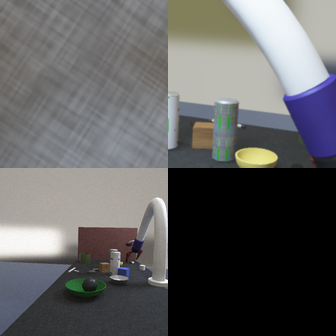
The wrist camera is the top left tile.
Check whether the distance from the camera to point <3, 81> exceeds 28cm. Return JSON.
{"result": false}

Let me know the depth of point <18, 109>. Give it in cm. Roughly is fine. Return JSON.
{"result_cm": 14}

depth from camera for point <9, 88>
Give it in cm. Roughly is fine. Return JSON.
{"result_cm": 14}

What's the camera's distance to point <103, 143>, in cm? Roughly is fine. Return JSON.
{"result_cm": 15}

